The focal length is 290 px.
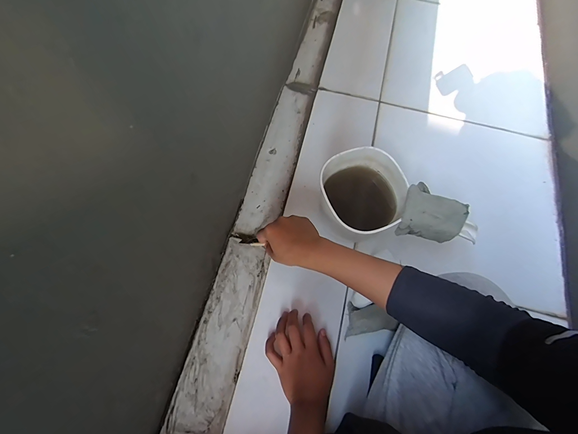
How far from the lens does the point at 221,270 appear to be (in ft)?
1.783

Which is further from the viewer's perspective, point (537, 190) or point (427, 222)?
point (537, 190)

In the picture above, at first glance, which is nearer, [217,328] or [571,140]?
[217,328]

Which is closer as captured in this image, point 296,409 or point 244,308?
point 296,409

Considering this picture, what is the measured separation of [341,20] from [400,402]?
34.01 inches

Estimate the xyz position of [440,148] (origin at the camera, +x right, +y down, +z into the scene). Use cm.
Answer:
(33.3, -15.1, 63.6)

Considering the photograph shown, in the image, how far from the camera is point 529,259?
569 mm

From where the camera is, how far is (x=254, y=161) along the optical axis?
62.5 centimetres

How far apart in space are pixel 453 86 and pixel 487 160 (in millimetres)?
238

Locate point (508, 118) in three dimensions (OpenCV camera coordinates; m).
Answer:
(0.524, -0.237, 0.686)

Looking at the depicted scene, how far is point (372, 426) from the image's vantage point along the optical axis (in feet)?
1.143

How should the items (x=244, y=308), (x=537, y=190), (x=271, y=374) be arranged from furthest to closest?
(x=537, y=190) → (x=244, y=308) → (x=271, y=374)

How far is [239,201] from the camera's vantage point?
0.583 meters

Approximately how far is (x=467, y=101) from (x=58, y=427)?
95.4 cm

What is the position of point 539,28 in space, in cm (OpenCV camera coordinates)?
(67.5, -50.8, 77.2)

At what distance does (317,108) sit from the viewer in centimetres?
65.8

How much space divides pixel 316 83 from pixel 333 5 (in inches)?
11.38

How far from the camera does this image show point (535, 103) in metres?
0.689

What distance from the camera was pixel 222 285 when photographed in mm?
532

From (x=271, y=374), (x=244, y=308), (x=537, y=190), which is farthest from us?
(x=537, y=190)

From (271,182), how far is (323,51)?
38.9cm

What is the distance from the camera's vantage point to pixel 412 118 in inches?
25.98

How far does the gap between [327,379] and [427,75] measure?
2.257ft
